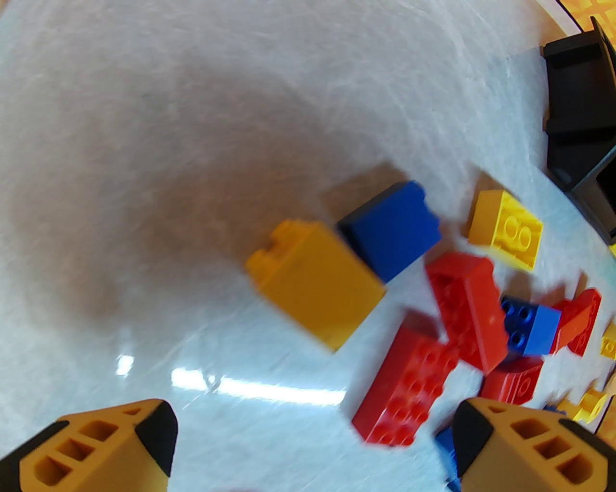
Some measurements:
If the wrist camera were rolled a half turn about its viewing axis before the shot, which side of the yellow lego located at (x=309, y=274) would the blue lego located at (x=531, y=325) appear on, left or right?
Left
Suppose a gust pushed the blue lego located at (x=531, y=325) leftward in the camera's view. Would that bring it nearer to the yellow lego located at (x=309, y=274) side to side?
Yes
